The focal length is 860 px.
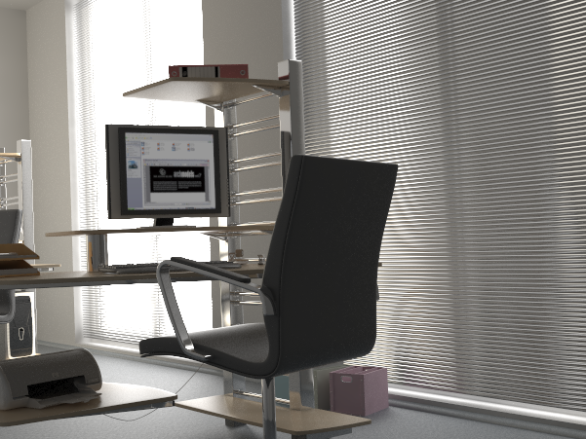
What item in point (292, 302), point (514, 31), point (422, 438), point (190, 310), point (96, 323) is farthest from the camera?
point (96, 323)

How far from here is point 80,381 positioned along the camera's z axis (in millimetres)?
3174

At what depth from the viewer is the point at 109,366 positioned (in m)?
5.94

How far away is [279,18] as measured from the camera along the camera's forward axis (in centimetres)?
493

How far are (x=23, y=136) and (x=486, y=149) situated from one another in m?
4.96

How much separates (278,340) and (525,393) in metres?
1.86

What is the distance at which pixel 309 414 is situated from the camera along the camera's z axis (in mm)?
3404

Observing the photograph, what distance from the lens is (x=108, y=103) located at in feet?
21.8

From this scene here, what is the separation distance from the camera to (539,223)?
3.71 metres

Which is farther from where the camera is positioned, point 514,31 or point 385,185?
point 514,31

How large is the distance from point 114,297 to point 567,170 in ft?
13.1

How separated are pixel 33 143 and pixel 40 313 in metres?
1.52

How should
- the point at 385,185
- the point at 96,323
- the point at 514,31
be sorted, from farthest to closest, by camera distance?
the point at 96,323 > the point at 514,31 > the point at 385,185

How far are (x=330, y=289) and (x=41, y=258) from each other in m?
5.55

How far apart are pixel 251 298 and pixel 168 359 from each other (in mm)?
1069

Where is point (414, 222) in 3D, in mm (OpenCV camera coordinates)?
(592, 15, 4248)

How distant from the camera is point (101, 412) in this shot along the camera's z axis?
2.97m

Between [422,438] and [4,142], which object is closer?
[422,438]

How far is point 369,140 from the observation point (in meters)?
4.48

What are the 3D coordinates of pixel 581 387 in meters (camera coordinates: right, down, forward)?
(1.17, 0.69, 3.57)

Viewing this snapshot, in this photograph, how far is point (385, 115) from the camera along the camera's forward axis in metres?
4.40

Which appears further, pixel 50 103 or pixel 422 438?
pixel 50 103

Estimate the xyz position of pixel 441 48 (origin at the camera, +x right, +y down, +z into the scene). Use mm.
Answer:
(697, -808, 4122)
